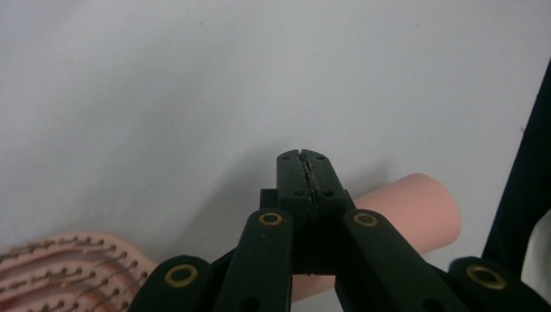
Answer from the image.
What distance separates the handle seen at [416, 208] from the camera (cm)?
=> 9.4 centimeters
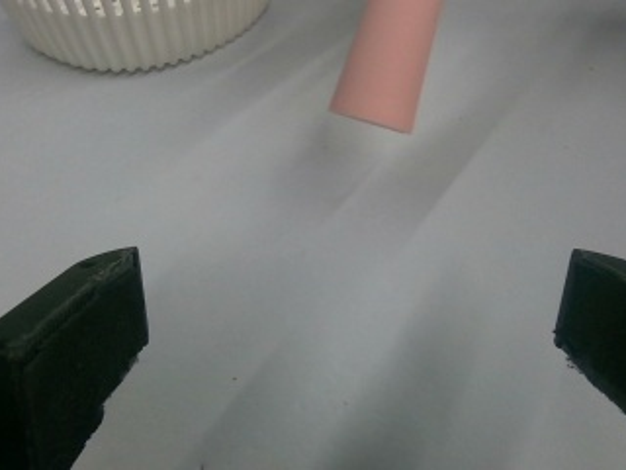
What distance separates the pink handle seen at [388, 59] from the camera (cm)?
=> 14.9 centimeters
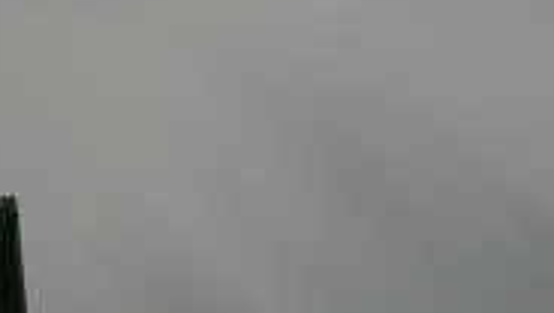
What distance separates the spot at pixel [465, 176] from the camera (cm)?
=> 16.8 centimeters
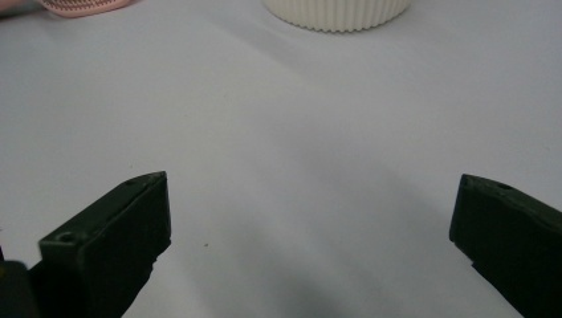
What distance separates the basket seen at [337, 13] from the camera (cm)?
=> 22.8 centimeters
